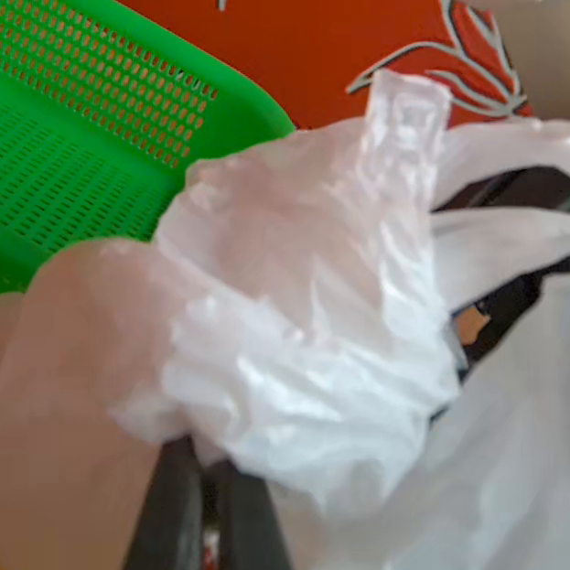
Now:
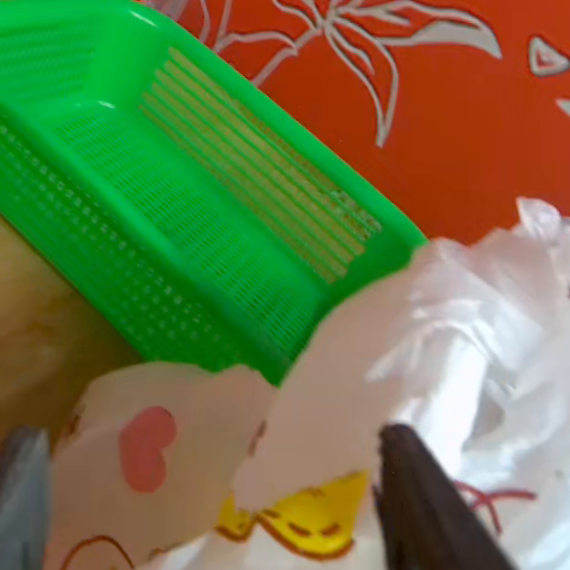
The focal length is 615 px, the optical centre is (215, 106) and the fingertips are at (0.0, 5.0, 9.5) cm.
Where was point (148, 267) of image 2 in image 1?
out of view
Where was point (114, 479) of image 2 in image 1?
out of view
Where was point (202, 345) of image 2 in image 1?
out of view
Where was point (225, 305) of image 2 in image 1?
[1, 241]
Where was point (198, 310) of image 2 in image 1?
out of view
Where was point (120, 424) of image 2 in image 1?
out of view
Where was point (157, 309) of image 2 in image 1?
out of view
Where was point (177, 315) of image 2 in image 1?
out of view
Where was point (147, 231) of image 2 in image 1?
out of view
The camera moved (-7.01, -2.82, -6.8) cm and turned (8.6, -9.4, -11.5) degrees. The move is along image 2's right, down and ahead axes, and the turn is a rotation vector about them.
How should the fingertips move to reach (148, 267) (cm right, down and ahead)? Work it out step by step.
Same point in image 1: out of view, so can't triangulate
Depth ≈ 34.9 cm
Right of the camera ≈ -3.8 cm
Down from the camera ≈ 8.6 cm
Offset = (right, down, depth) − fingertips = (-3.8, 8.6, 34.9) − (0.0, 5.0, 9.5) = (-3.8, 3.6, 25.4) cm
Between the fingers? no
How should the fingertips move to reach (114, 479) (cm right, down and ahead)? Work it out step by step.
Same point in image 1: out of view, so can't triangulate
Depth ≈ 24.2 cm
Right of the camera ≈ -4.0 cm
Down from the camera ≈ 13.8 cm
Offset = (right, down, depth) − fingertips = (-4.0, 13.8, 24.2) − (0.0, 5.0, 9.5) = (-4.0, 8.8, 14.7) cm
Between the fingers? no
